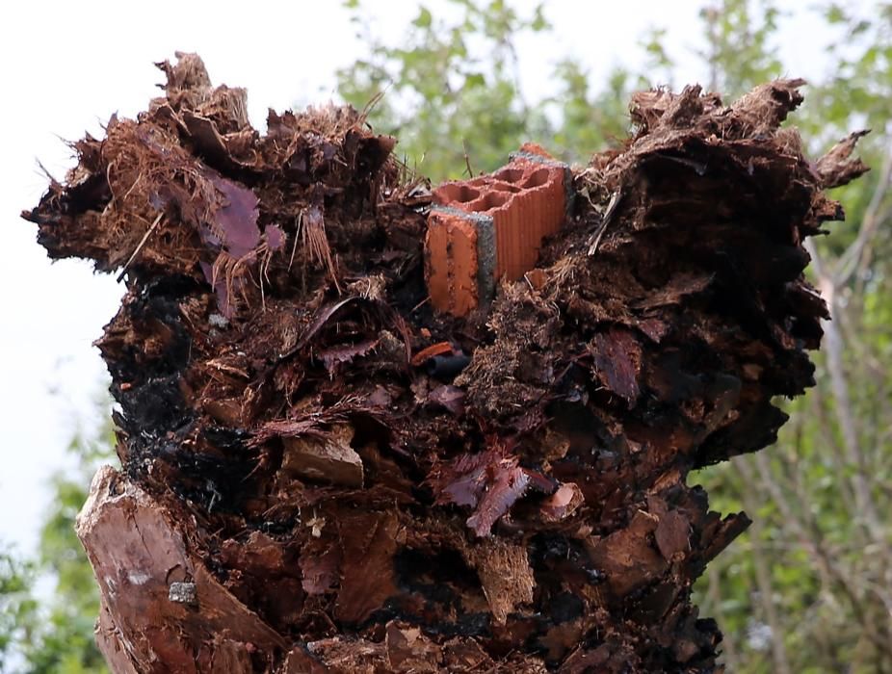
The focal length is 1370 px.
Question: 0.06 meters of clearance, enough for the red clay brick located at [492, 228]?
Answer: No.

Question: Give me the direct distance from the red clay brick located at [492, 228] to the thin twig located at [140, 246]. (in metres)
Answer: Estimated: 0.36 meters.

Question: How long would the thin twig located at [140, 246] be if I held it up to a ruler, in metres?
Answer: Looks like 0.09 meters.

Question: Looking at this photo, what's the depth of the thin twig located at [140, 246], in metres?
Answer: About 1.40 meters from the camera.

